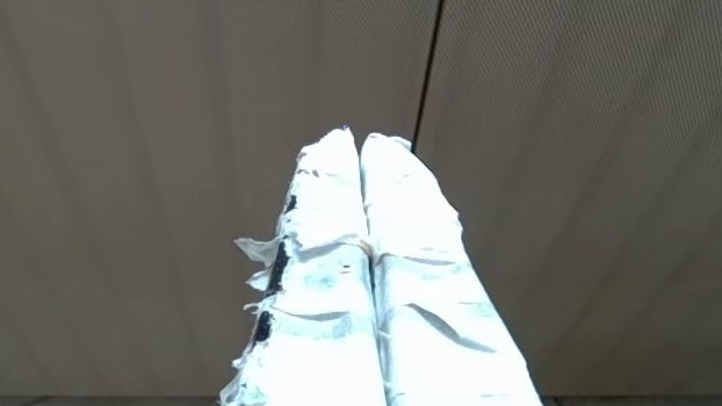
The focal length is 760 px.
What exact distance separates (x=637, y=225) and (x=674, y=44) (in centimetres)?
15.6

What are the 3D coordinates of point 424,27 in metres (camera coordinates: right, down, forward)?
(0.027, -0.076, 0.329)

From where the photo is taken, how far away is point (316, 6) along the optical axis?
0.316 m

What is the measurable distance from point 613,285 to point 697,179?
0.417ft

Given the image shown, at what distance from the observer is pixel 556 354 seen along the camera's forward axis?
0.639m

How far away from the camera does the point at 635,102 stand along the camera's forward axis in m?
0.379

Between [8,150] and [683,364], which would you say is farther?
[683,364]

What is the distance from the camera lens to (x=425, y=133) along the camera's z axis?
15.35 inches

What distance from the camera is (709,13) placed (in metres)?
0.334

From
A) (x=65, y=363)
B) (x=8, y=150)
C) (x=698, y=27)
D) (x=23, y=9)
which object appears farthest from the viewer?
(x=65, y=363)

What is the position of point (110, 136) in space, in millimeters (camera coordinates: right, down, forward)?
(-128, -34, 378)

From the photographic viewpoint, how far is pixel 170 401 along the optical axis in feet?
2.456

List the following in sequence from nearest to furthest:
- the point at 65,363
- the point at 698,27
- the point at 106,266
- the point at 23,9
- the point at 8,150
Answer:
the point at 23,9 → the point at 698,27 → the point at 8,150 → the point at 106,266 → the point at 65,363

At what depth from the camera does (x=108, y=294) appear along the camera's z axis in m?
0.520

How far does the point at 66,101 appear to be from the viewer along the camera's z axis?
355mm

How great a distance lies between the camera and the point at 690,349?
64.6cm

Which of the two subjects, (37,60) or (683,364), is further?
(683,364)

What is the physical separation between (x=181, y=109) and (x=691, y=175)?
0.923 feet

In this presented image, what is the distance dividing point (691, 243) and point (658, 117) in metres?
0.141

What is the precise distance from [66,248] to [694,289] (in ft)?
1.414

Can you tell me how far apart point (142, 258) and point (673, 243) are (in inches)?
13.38

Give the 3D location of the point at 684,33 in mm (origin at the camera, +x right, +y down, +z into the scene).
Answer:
(140, -74, 342)
